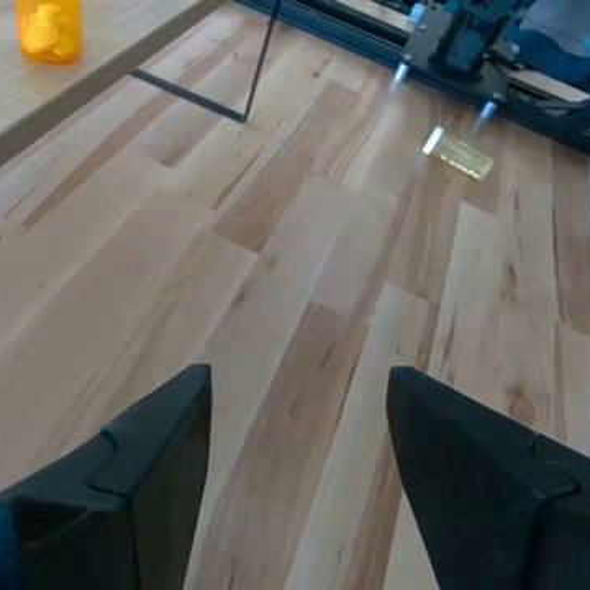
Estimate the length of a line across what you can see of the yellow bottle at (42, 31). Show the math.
True size ≈ 2.2 cm
Endpoints: (20, 31), (82, 31)
Apparent size = 82 - 20 = 62 px
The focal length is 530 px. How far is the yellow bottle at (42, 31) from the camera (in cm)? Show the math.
Depth = focal length * true size / apparent size = 530 * 2.2 / 62 = 18.8 cm
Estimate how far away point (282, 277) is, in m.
0.37
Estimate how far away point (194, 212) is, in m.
0.39
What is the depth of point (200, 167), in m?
0.42
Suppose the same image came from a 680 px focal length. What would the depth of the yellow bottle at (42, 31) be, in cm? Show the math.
Depth = focal length * true size / apparent size = 680 * 2.2 / 62 = 24.1 cm
